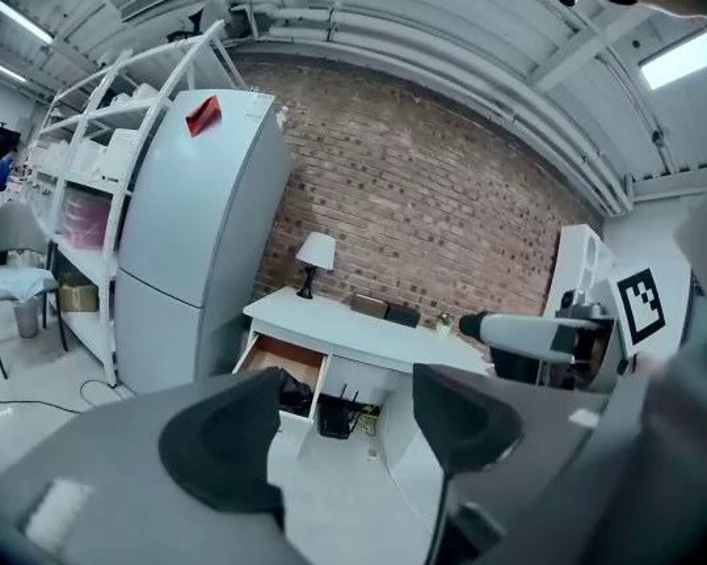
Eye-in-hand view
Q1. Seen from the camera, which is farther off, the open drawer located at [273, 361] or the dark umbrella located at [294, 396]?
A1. the open drawer

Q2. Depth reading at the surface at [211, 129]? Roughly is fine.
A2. 0.53 meters

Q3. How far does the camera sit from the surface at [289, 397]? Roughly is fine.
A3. 0.60 meters

